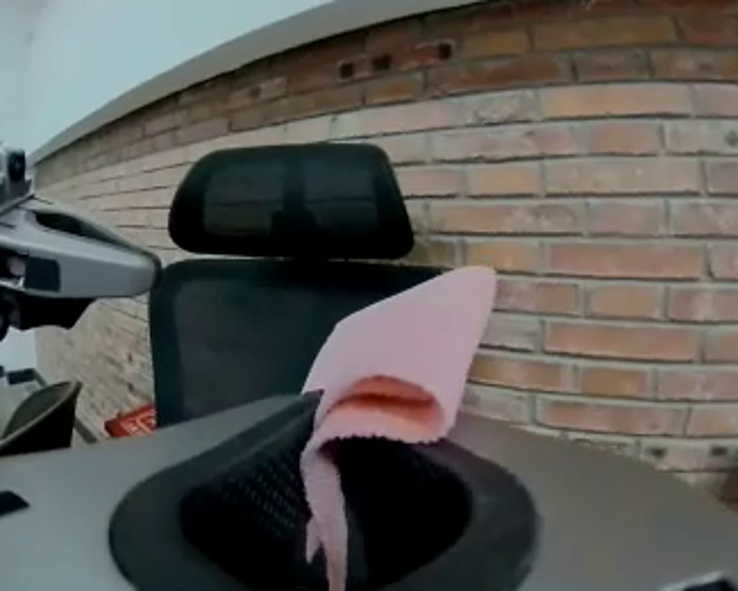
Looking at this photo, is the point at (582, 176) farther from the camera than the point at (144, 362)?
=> no
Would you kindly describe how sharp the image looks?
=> Rather soft and slightly blurry
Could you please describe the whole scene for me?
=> A pink cloth is held up above a grey table, with a black mesh-backed chair with a headrest behind it. A brick wall runs across the background, and part of a grey and black mechanical device is visible at the left edge.
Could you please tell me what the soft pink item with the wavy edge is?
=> A piece of cloth
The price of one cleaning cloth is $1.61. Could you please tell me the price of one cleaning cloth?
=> One cleaning cloth costs $1.61.
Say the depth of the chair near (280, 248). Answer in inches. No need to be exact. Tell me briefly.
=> The chair near (280, 248) is at a depth of 20 inches.
